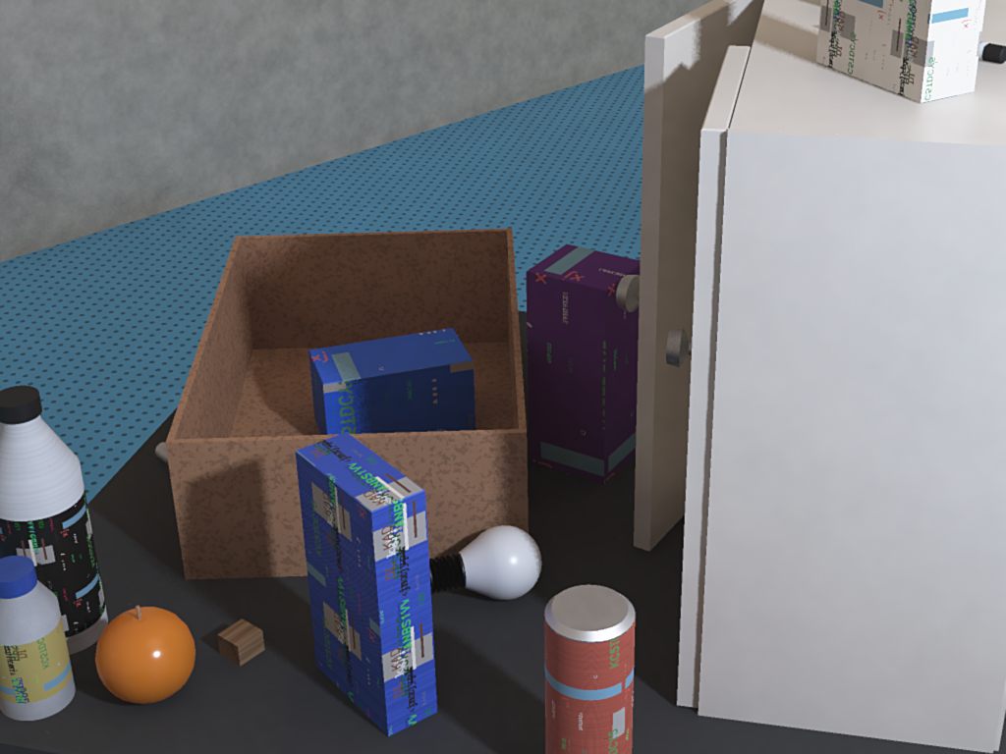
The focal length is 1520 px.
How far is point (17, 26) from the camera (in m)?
3.62
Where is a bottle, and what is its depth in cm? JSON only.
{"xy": [30, 645], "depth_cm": 98.8}
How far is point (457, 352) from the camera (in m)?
1.31
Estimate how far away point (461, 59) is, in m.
4.59
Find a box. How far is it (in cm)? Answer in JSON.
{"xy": [368, 580], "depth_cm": 94.2}
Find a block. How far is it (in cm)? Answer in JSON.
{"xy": [241, 642], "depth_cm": 105.6}
